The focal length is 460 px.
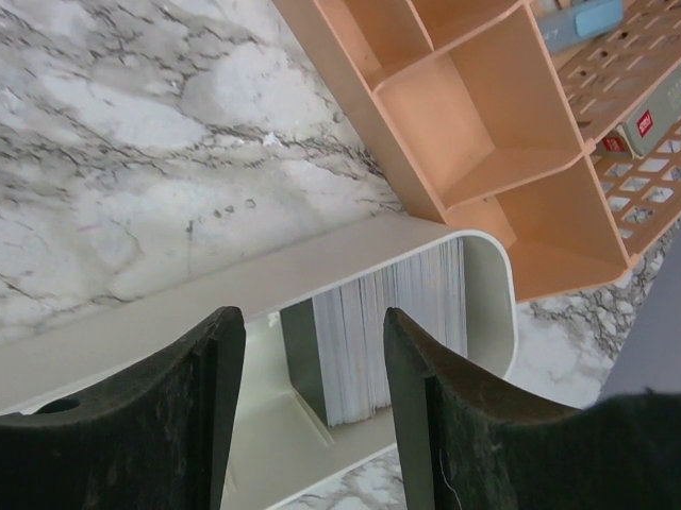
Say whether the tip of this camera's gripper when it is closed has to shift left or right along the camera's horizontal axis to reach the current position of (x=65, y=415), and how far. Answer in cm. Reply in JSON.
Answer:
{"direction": "left", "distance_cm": 2.9}

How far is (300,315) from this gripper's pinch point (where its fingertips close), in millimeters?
95

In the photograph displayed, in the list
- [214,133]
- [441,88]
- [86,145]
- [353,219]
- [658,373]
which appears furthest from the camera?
[658,373]

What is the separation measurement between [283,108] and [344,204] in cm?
6.7

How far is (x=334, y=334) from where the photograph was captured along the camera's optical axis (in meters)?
0.233

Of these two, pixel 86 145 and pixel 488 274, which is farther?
pixel 488 274

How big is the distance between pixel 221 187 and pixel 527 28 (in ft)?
0.550

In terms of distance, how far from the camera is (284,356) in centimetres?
28.6

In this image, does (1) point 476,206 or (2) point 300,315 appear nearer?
(2) point 300,315

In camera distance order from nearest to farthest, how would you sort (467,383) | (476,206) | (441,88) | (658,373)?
(467,383), (441,88), (476,206), (658,373)

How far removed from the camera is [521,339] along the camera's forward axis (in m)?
0.375

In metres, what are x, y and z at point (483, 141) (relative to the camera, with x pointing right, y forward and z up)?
(0.087, 0.282, 0.069)

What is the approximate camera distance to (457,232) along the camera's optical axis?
0.223m

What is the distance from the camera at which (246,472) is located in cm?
23.8

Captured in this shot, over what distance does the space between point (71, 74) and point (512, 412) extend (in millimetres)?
236

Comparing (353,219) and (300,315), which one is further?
(353,219)

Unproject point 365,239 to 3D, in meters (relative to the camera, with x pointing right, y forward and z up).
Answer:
(0.013, 0.248, 0.008)

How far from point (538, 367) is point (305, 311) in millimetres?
249

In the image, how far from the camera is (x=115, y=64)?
0.715ft

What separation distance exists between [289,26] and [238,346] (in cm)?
18.5

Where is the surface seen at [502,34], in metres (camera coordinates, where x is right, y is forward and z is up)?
(0.077, 0.221, 0.105)

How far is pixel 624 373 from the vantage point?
448mm

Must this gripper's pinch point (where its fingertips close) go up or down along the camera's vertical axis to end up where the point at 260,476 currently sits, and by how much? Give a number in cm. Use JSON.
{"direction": "down", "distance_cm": 9.3}

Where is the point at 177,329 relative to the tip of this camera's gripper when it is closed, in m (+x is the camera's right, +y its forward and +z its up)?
(-0.061, 0.047, -0.012)

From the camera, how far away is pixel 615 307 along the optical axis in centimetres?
41.2

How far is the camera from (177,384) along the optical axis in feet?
0.279

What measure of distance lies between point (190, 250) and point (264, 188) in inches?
2.10
